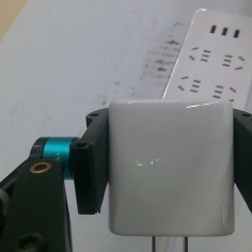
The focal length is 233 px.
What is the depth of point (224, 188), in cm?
8.9
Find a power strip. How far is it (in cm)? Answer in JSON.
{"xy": [217, 60], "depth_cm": 26.4}
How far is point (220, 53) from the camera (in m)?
0.267
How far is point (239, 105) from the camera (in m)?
0.241
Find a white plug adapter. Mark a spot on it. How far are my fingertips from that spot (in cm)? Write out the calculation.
Where the fingertips would meet: at (167, 139), depth ≈ 11.4 cm
White plug adapter: at (170, 163), depth ≈ 9.0 cm
Ahead = object depth - fingertip depth = 9.0 - 11.4 = -2.4 cm
Right of the fingertips ≈ -0.1 cm
Down from the fingertips ≈ 0.8 cm
Distance = √(ahead² + right² + down²) = √((-2.4)² + (-0.1)² + 0.8²) = 2.5 cm
